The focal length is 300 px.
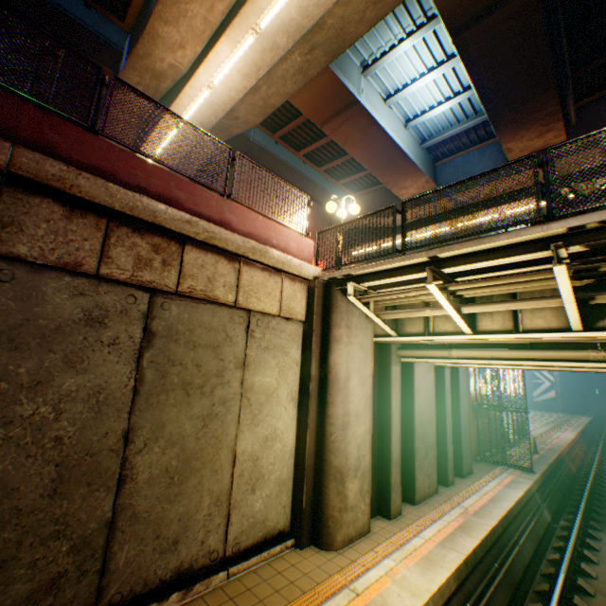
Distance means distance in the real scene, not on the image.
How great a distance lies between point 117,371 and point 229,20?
9377mm

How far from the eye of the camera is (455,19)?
8812 mm

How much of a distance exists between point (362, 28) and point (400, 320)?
8191 millimetres

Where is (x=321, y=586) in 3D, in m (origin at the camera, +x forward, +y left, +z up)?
(5.30, -0.32, -4.96)

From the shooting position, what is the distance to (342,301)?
754 cm

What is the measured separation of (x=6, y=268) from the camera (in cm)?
386

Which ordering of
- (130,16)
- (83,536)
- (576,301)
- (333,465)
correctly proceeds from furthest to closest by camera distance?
(130,16) > (333,465) > (576,301) > (83,536)

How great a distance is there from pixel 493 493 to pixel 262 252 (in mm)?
11124

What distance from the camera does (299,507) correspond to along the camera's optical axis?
660 centimetres

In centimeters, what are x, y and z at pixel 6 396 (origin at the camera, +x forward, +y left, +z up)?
(376, 368, -116)

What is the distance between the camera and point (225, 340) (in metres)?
5.99

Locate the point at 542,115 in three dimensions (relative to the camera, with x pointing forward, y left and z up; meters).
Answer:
(11.76, -9.28, 7.29)

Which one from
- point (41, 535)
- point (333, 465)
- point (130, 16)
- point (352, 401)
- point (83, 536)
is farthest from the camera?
point (130, 16)

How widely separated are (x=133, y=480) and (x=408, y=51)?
1529 centimetres

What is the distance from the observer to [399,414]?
28.8 ft

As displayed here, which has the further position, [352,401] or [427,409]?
[427,409]

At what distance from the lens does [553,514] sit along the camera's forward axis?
480 inches

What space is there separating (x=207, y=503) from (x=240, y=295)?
3.84 meters

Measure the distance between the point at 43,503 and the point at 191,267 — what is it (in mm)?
3863

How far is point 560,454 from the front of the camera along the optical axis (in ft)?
57.4

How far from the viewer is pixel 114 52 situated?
1285 centimetres

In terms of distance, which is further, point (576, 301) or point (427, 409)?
point (427, 409)

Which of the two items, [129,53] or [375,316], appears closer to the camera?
[375,316]
